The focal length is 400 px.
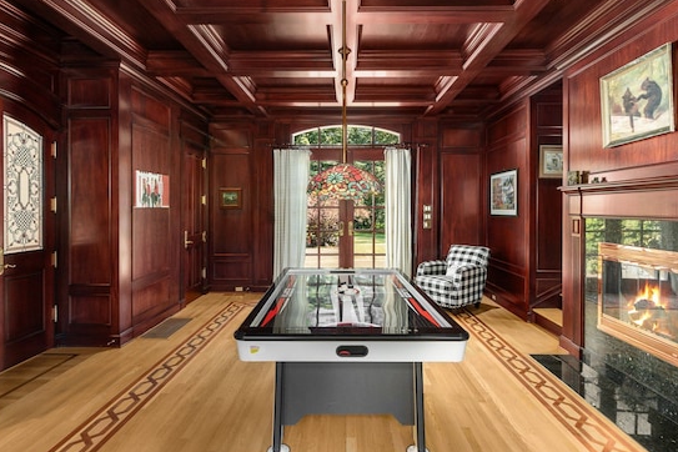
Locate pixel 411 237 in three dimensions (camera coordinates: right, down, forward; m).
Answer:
(1.17, 0.18, 6.45)

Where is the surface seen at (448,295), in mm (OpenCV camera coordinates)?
(1431, 894, 5215)

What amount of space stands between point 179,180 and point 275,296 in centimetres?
325

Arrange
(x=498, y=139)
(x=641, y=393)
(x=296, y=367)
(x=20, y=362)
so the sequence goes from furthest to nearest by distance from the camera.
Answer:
1. (x=498, y=139)
2. (x=20, y=362)
3. (x=641, y=393)
4. (x=296, y=367)

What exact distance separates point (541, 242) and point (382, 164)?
275cm

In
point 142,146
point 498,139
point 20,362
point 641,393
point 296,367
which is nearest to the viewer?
point 296,367

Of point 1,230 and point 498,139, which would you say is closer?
point 1,230

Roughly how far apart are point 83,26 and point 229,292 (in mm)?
4309

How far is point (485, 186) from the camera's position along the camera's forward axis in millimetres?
6299

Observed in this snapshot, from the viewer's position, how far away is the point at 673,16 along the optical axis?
253cm

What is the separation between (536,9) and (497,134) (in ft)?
10.5

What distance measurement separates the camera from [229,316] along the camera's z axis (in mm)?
5225

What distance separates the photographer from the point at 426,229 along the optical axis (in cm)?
644

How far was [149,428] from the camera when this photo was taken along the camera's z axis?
262cm

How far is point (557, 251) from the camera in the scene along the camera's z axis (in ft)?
16.3

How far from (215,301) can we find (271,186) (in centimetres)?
198

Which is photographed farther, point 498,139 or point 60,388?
point 498,139

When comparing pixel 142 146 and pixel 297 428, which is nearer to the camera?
pixel 297 428

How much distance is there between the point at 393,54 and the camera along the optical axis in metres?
4.06

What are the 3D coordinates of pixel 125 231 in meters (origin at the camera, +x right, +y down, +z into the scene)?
(-2.20, 0.05, 4.18)

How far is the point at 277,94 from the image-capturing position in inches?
214

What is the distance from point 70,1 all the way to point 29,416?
299 centimetres

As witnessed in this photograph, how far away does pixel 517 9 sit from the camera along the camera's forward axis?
2.80 meters
